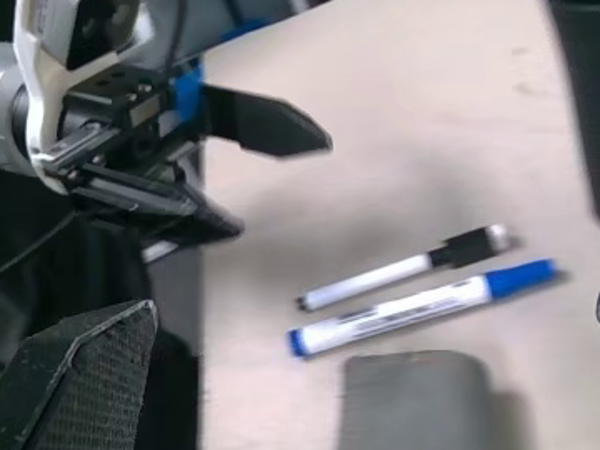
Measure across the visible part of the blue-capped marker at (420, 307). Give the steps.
Actual size ≈ 12.6 cm
Endpoints: (290, 346), (554, 268)
Size in the image = √((554 - 290)² + (346 - 268)²) = 275 px
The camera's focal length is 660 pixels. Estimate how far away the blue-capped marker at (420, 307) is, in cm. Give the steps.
Depth = focal length · actual size / size in the image = 660 · 12.6 / 275 = 30.2 cm
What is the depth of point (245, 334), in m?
0.348
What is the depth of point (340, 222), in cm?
38.5
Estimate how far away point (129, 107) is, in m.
0.284
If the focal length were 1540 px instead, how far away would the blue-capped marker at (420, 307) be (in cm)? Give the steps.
Depth = focal length · actual size / size in the image = 1540 · 12.6 / 275 = 70.6 cm
